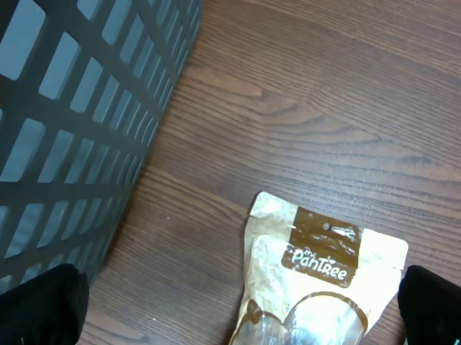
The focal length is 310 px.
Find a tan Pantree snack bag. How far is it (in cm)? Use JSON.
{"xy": [324, 267], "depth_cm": 29.9}
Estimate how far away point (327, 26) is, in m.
0.33
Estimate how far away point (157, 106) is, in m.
0.29
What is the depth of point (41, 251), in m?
0.18
